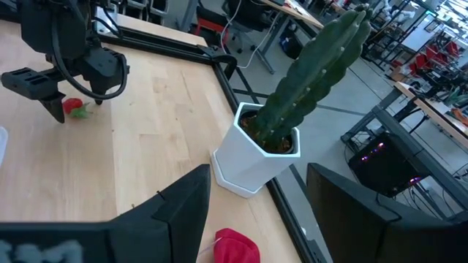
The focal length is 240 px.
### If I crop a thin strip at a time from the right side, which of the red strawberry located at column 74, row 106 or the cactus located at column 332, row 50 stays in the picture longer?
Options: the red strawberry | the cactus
the red strawberry

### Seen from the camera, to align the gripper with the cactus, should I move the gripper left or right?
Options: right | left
right

